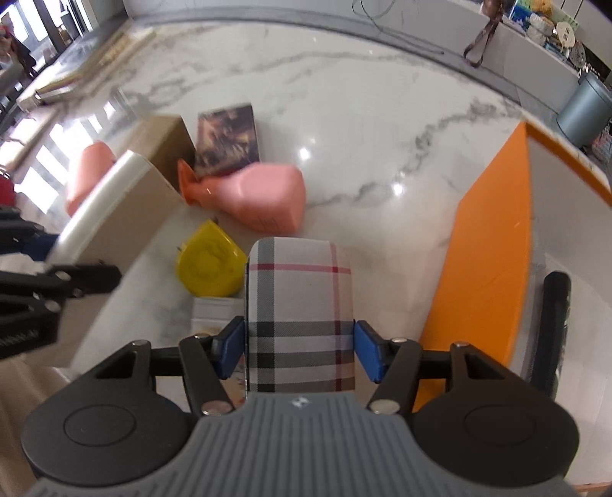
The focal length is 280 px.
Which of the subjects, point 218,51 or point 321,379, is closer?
point 321,379

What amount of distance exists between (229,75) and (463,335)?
38.3 cm

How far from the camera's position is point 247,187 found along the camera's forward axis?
7.79 inches

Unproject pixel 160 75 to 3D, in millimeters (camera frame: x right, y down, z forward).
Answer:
(-214, -276, 329)

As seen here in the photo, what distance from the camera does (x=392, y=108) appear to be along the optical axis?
0.29 meters

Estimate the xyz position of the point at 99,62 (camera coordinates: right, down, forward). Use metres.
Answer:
(-0.361, -0.350, 0.322)

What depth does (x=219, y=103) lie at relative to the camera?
0.961 ft

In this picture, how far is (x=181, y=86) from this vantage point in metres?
0.31

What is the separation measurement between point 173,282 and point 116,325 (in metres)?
0.07

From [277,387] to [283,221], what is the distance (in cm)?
11.7

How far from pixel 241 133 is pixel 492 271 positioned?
0.23 meters

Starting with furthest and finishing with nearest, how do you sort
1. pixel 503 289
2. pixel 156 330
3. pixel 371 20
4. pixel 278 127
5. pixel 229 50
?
pixel 371 20 → pixel 229 50 → pixel 278 127 → pixel 156 330 → pixel 503 289

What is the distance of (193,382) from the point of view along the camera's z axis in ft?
0.21

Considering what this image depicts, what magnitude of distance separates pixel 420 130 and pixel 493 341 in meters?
0.26

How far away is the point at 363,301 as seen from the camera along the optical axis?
211 millimetres

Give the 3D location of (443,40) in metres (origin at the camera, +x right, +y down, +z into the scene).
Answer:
(0.737, -1.133, 1.034)

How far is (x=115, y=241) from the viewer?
14.3 cm

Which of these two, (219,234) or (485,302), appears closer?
(485,302)

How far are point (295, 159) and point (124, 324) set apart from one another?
21.2 cm

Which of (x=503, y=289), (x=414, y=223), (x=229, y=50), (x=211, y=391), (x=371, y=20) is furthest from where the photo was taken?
(x=371, y=20)

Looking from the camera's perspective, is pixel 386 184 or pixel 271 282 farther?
pixel 386 184

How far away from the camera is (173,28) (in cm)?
40.3

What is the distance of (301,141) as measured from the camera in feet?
0.88
